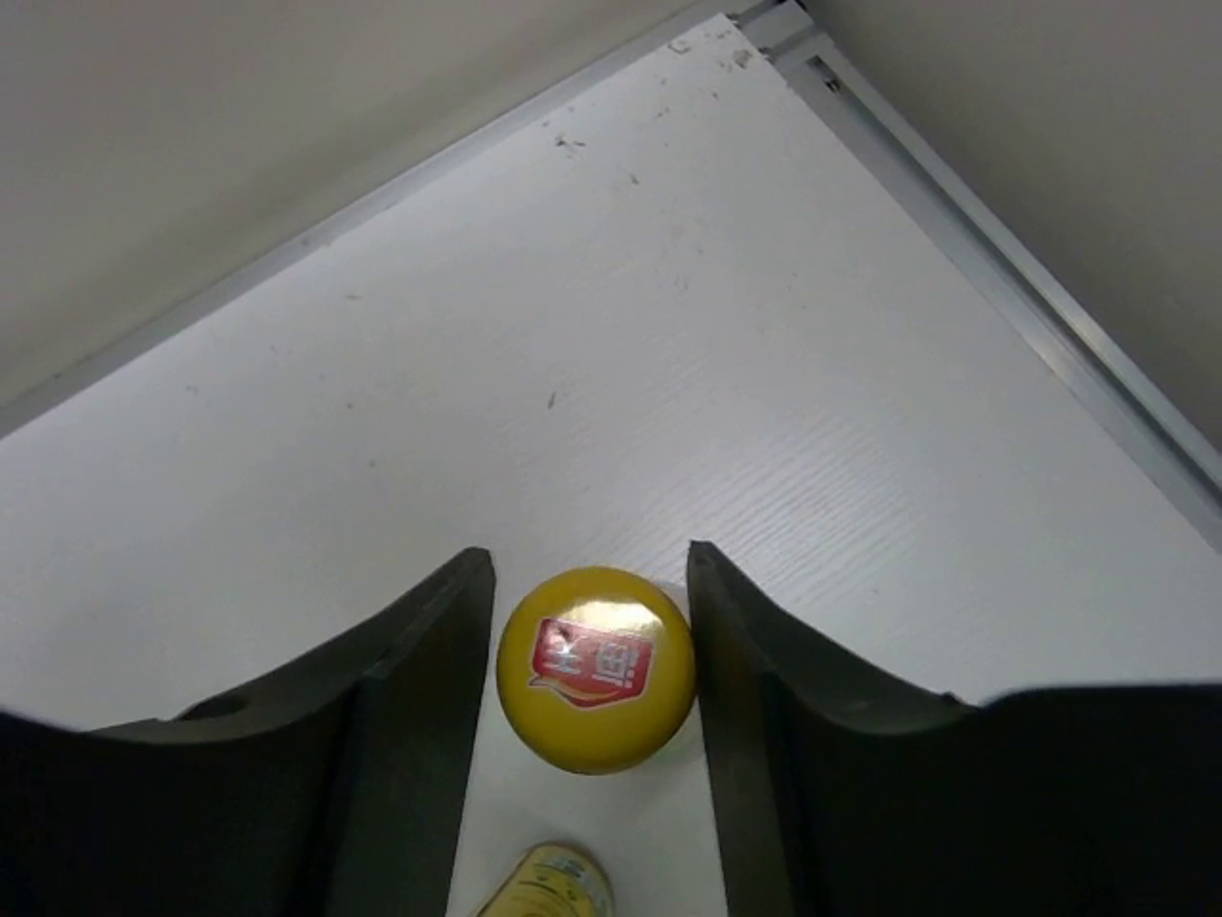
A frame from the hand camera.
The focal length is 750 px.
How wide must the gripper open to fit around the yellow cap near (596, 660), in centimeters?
3.2 cm
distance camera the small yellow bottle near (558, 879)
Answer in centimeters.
23.9 cm
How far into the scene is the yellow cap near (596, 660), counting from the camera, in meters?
0.118 m
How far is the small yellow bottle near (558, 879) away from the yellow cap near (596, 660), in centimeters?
15.9 cm
